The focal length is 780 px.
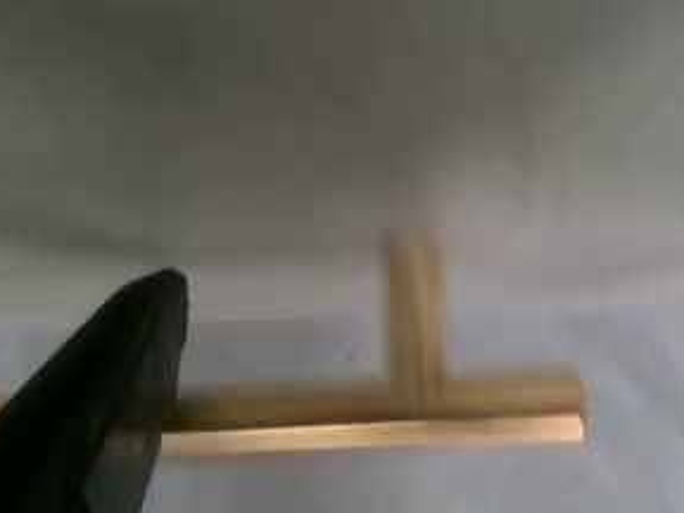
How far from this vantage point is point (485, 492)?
0.558m

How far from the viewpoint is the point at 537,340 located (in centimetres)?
57.1

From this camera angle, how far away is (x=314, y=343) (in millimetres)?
574

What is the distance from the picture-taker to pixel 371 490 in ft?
1.838

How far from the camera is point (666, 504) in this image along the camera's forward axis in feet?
1.824

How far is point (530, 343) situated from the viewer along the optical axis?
1.872ft

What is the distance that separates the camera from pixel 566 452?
0.559 metres

